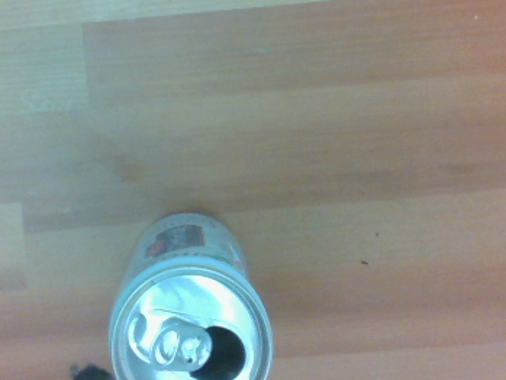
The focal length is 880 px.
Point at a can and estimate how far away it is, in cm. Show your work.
Pixel: (192, 335)
Edge pixels: (112, 316), (266, 316)
Apparent size = 266 - 112 = 154 px
Real size ≈ 5.2 cm
Distance from the camera = focal length × real size / apparent size = 880 × 5.2 / 154 = 29.7 cm
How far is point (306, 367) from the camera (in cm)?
43.9
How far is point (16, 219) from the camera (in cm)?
44.2
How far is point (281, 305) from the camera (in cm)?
44.0
